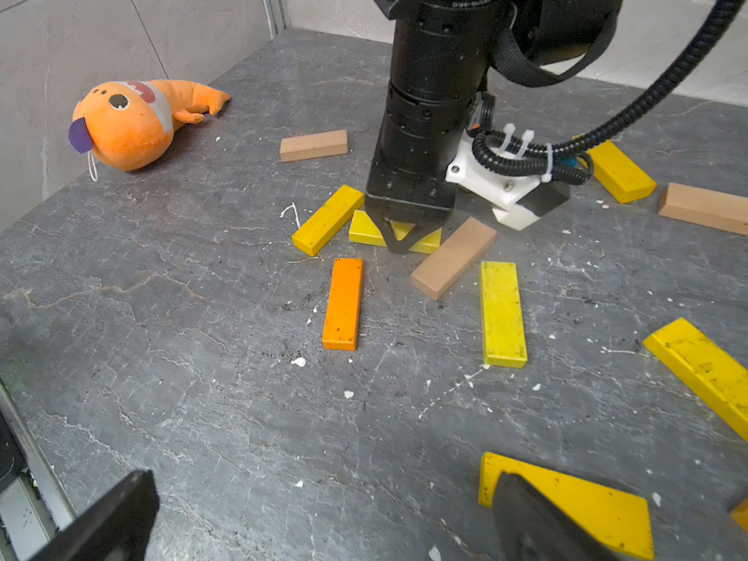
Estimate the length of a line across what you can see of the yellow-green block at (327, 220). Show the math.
Physical span ~ 9.4 cm
Edge pixels: (300, 249), (357, 190)
Span in the image = sqrt((357 - 300)**2 + (249 - 190)**2) = 82 px
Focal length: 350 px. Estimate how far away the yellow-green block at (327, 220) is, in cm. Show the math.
Depth = focal length * physical span / span in the image = 350 * 9.4 / 82 = 40.1 cm
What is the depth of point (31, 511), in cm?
27.5
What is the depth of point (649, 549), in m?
0.199
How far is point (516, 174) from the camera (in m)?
0.232
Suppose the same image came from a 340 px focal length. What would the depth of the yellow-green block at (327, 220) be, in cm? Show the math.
Depth = focal length * physical span / span in the image = 340 * 9.4 / 82 = 39.0 cm
